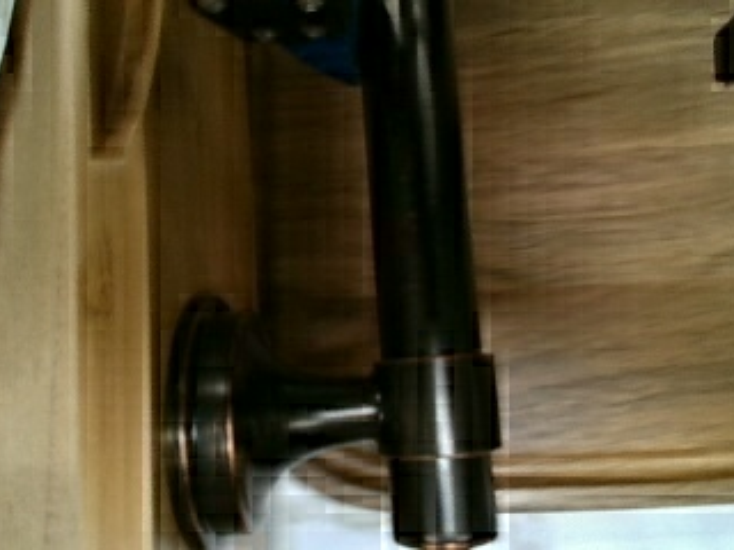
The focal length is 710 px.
Quick check: how far is pixel (x=592, y=198) from pixel (x=613, y=257)? I need it in centimeters. Answer in a sentence. The estimated distance from pixel (x=613, y=257) to pixel (x=592, y=198) is 2.0 centimeters.
Quick check: how far is pixel (x=634, y=296) from pixel (x=363, y=214)? I need it in centimeters. Answer in a sentence. The estimated distance from pixel (x=363, y=214) to pixel (x=634, y=296) is 8.7 centimeters.
Quick check: how far is pixel (x=260, y=90) from pixel (x=113, y=79)? I need it in centimeters. Answer in a sentence. The estimated distance from pixel (x=113, y=79) to pixel (x=260, y=90) is 9.1 centimeters.
pixel (x=693, y=486) or pixel (x=113, y=79) nearer to camera
Answer in a sentence. In this photo, of pixel (x=693, y=486) and pixel (x=113, y=79), the one closer to the camera is pixel (x=113, y=79).
I'd like the distance from the camera to pixel (x=260, y=90). I need it in centimeters. Answer in a sentence. Looking through the camera, pixel (x=260, y=90) is about 22.8 centimeters away.
How far into the scene is pixel (x=363, y=214), counting from the camera? I need it in centimeters. Answer in a sentence. Pixel (x=363, y=214) has a depth from the camera of 22.1 centimeters.
Estimate the distance between the camera and pixel (x=634, y=296). I need it in centimeters. Answer in a sentence. Pixel (x=634, y=296) has a depth from the camera of 21.3 centimeters.
